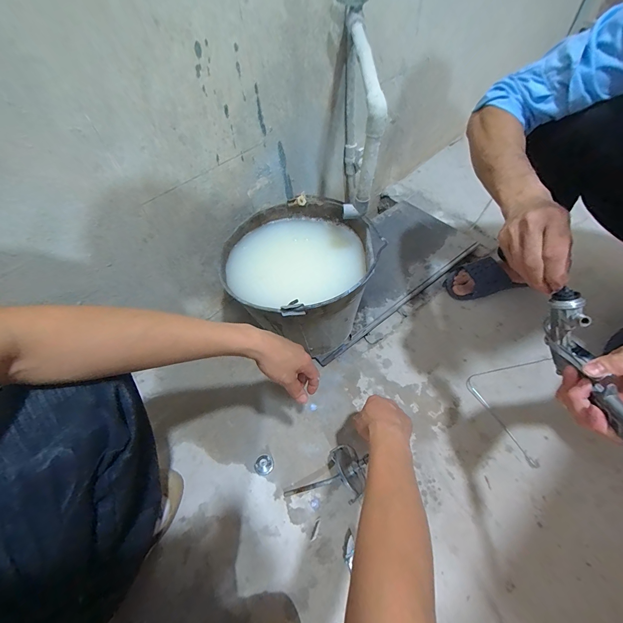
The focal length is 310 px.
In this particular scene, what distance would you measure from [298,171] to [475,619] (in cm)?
94.6

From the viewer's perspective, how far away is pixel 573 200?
0.602 metres

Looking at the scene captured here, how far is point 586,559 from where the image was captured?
514mm

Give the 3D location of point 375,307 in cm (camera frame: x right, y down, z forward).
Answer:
(17.3, -1.1, 82.3)

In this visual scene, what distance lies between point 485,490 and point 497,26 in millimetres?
1409

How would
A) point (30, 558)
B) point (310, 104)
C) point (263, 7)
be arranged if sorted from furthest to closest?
1. point (310, 104)
2. point (263, 7)
3. point (30, 558)

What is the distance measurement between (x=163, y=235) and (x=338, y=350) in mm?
470

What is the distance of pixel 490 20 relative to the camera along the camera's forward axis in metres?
1.003

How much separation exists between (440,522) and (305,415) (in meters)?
0.320

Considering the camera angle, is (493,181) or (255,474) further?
(255,474)

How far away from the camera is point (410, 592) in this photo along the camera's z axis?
22.2cm

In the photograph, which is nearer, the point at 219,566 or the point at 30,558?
the point at 30,558

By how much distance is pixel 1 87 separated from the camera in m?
0.383

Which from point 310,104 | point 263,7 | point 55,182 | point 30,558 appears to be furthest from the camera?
point 310,104

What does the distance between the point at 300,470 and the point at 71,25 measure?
0.777 metres

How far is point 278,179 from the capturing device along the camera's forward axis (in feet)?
2.501

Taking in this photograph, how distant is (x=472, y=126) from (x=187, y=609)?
957 mm

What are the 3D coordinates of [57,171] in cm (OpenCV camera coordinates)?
(-38.1, -21.0, 45.8)

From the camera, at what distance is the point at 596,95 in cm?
44.3

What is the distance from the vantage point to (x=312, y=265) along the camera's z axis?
63.5 cm

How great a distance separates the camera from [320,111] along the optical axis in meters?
0.732

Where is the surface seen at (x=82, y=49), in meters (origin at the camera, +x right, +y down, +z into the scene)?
(-0.303, -0.347, 0.405)
